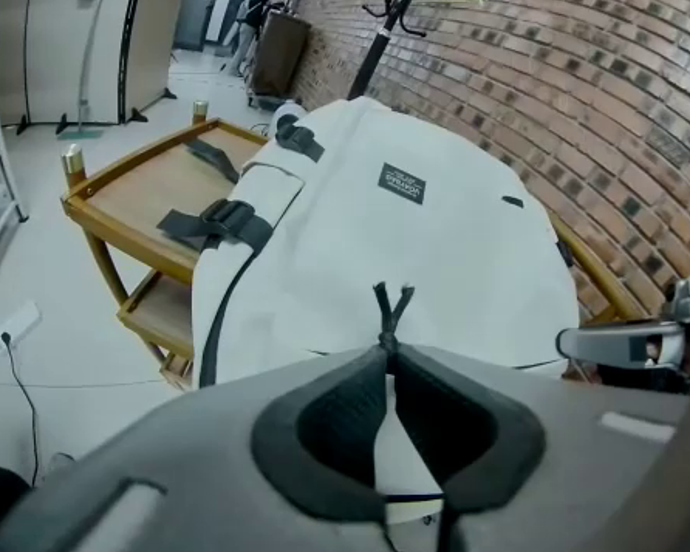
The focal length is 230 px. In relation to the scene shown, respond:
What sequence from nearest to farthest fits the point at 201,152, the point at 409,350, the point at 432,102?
the point at 409,350 → the point at 201,152 → the point at 432,102

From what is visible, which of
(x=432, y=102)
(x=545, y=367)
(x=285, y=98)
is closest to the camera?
(x=545, y=367)

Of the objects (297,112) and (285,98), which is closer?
(297,112)

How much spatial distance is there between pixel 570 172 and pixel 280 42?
9.375 feet

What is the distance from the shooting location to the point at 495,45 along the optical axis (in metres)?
0.444

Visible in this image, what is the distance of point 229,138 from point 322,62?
202.0 cm

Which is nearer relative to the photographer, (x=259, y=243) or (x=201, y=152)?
(x=259, y=243)

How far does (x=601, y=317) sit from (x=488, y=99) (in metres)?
0.741

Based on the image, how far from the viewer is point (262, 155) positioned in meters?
0.213

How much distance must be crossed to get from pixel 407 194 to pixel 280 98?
3016 millimetres

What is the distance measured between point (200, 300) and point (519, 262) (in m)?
0.270

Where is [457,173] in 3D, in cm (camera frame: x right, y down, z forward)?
(11.9, -10.9, 21.5)

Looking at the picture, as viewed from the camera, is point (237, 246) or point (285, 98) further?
point (285, 98)

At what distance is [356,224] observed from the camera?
0.558 ft

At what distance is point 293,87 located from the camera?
2197 mm

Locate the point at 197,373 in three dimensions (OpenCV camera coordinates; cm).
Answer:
(-9.5, 6.4, 14.1)

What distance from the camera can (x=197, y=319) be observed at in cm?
15.2

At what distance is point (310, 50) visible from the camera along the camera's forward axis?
1.783 metres

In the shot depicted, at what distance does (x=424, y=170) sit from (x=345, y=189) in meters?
0.086

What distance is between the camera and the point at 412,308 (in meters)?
0.160

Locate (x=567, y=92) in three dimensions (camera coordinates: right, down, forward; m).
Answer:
(0.586, -0.485, 0.328)

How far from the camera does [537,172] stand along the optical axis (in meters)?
0.472

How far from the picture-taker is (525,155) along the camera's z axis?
0.490 meters
